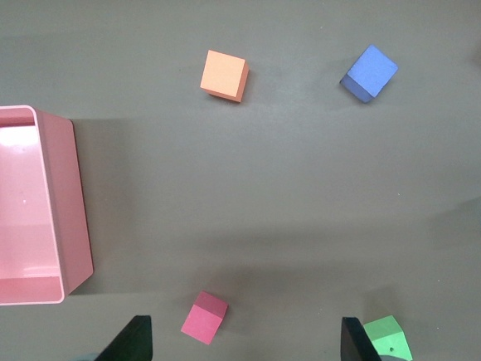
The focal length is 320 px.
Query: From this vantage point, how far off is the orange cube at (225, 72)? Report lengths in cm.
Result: approximately 50.0 cm
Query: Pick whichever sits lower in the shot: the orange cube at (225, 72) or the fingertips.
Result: the fingertips
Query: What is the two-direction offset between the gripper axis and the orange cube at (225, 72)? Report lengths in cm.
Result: 5.6 cm to the left; 23.5 cm up
